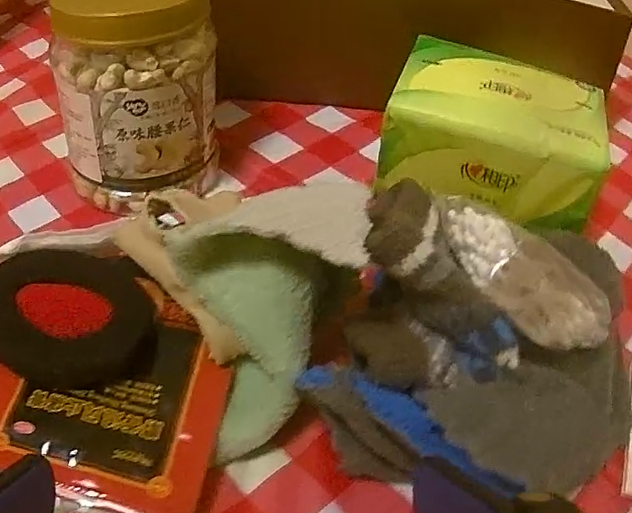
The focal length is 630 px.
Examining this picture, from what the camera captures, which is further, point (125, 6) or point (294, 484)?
point (125, 6)

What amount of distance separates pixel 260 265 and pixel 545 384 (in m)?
0.127

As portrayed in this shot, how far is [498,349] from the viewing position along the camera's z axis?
0.246 m

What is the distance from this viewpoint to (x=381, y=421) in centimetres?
23.5

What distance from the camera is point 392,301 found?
27.1 centimetres

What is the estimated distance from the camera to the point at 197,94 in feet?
1.167

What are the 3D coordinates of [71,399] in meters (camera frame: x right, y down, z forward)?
(-0.108, 0.063, 0.259)

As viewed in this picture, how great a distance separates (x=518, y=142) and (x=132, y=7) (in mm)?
222

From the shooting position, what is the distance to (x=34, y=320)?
27.1cm

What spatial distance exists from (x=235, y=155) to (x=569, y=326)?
26.0 cm

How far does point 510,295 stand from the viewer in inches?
10.03

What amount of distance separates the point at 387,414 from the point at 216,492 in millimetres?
89

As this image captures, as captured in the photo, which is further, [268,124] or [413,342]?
[268,124]

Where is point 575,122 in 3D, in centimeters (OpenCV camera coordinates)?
(15.4, -8.1, 34.3)

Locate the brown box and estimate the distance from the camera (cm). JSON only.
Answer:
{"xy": [420, 6], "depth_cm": 41.1}

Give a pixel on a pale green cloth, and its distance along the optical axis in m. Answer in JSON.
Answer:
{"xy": [252, 301], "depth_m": 0.257}

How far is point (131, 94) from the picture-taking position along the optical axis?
0.328m

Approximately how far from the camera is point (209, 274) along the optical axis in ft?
0.849
